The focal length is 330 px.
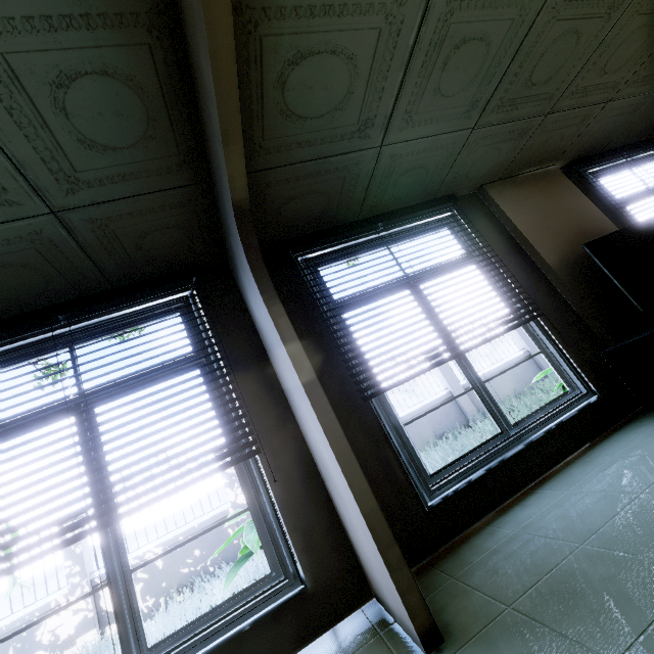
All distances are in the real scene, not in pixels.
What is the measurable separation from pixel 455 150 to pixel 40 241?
134 inches

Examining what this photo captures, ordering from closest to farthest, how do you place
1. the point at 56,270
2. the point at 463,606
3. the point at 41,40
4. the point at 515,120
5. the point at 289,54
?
the point at 41,40, the point at 463,606, the point at 289,54, the point at 56,270, the point at 515,120

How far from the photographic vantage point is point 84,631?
20.5ft

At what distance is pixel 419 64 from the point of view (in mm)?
2164

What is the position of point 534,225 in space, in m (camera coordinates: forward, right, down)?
(3.74, 2.38, -1.16)

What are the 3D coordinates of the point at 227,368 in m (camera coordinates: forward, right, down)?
(2.60, -0.79, 0.33)

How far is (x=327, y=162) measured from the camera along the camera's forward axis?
2537mm

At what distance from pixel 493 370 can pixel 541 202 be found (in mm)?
7331

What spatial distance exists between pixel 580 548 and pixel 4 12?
3.30 meters

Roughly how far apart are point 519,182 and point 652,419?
114 inches

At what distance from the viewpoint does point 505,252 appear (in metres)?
3.62

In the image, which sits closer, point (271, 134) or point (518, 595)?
point (518, 595)

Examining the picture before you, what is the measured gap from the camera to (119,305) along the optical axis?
266 cm

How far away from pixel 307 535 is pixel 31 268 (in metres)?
2.56

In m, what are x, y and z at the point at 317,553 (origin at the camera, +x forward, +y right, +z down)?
(2.17, -0.06, 1.50)

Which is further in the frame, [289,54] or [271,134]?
[271,134]

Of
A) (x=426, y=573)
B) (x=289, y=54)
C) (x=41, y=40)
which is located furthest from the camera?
(x=426, y=573)

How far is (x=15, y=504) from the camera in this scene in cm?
199

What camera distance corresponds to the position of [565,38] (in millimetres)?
2535

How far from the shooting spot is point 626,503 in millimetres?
1733

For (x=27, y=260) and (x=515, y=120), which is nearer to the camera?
(x=27, y=260)

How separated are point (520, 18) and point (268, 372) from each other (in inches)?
120

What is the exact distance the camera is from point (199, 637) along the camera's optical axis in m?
1.89
